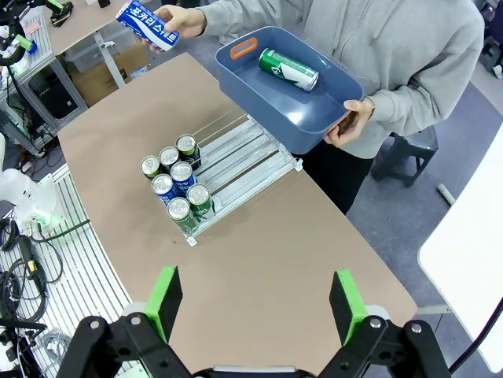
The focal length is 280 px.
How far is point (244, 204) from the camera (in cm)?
76.5
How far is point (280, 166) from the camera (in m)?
0.802
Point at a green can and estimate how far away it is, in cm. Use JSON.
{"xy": [275, 63], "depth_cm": 59.1}
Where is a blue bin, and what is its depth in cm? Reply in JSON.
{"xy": [280, 116], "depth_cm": 51.9}
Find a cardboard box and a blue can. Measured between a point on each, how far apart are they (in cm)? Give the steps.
Cardboard box: pixel (95, 83), depth ≈ 179.4 cm
Blue can: pixel (182, 173), depth ≈ 64.2 cm
Difference across the image ≈ 129.0 cm
Depth difference = 179.4 - 64.2 = 115.2 cm
Straight-line distance = √(difference across the image² + depth difference²) = √(129.0² + 115.2²) = 173.0 cm
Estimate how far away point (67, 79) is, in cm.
149.7
